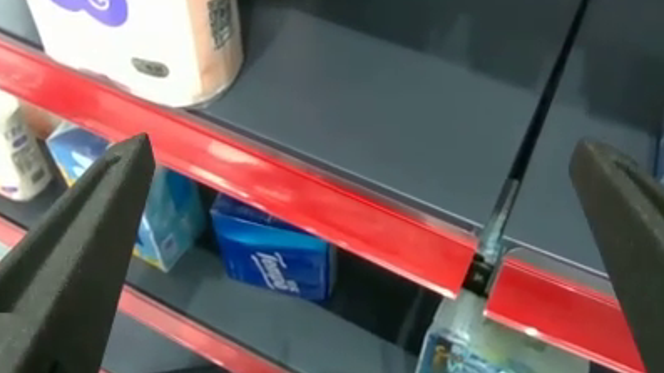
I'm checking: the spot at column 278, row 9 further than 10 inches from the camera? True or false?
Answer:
True.
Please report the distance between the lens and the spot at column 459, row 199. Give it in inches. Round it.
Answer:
13
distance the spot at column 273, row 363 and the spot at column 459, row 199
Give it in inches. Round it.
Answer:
18
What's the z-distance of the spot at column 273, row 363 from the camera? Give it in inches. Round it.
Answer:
27
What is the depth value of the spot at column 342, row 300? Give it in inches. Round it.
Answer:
29
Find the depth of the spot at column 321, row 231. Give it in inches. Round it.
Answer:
14
